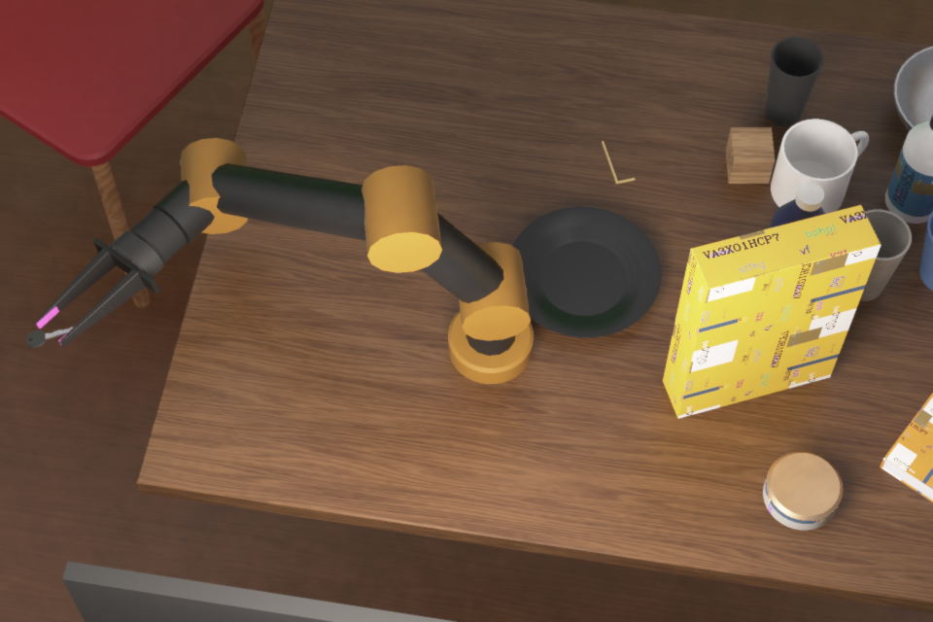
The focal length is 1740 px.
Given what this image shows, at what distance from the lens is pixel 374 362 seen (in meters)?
2.054

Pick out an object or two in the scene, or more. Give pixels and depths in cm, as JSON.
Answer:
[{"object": "plate", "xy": [588, 271], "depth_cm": 211.4}, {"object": "box", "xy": [767, 309], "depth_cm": 184.5}]

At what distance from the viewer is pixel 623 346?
6.776 ft

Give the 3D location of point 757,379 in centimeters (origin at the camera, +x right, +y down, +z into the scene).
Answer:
(33.3, 7.8, 198.9)

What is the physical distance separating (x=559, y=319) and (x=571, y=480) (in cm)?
20.6

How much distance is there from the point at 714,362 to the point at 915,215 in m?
0.397

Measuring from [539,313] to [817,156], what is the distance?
0.422m

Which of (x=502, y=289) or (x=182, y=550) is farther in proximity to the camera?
(x=182, y=550)

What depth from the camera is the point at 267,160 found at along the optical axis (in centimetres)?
220.1

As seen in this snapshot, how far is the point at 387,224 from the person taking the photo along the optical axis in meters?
1.762

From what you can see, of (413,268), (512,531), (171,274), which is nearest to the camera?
(413,268)

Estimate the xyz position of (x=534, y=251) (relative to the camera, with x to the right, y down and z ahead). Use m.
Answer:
(0.082, -0.073, 2.120)

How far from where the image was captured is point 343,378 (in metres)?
2.043

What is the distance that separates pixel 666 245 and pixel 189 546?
3.591 feet

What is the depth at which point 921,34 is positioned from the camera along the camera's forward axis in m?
3.388

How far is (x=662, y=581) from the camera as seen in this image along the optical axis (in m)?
2.812

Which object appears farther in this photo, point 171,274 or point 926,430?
point 171,274

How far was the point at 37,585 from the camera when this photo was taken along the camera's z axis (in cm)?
280.6
